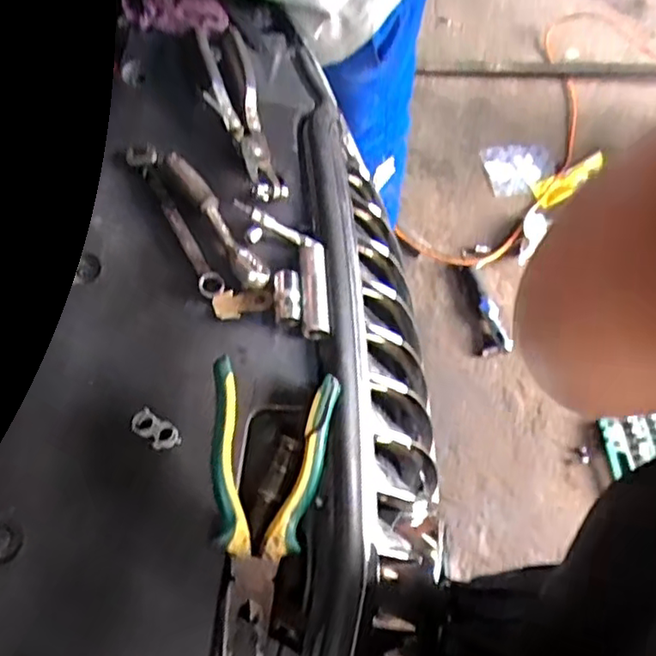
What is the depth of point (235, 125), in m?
0.579
